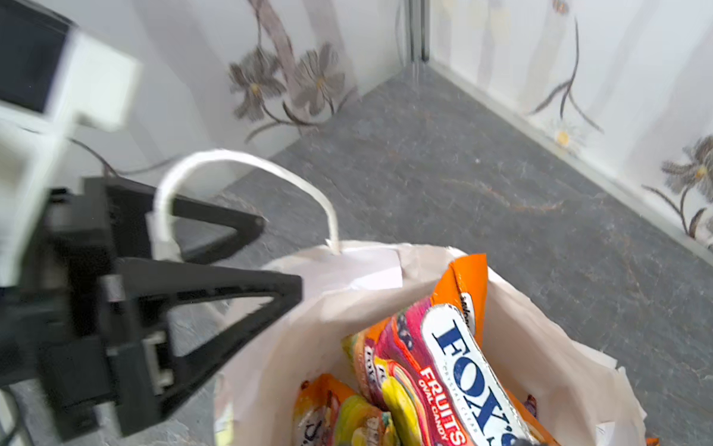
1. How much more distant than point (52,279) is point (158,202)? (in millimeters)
75
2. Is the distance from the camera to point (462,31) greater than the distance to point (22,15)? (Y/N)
Y.
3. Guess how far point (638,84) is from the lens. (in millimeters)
465
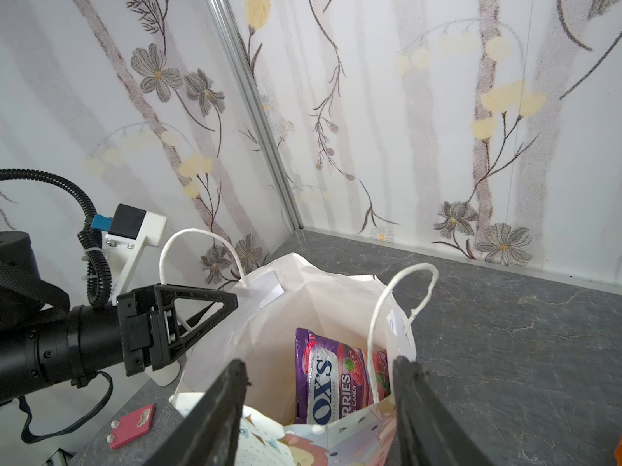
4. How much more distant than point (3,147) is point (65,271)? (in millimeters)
80
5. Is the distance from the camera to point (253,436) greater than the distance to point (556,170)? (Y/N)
N.
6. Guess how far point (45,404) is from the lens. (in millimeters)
504
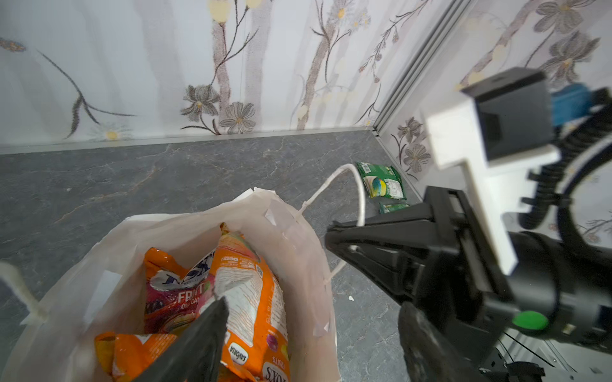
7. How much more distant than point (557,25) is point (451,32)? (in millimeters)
166
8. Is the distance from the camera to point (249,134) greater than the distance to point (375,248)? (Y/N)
Y.
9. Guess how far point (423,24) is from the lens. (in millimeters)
665
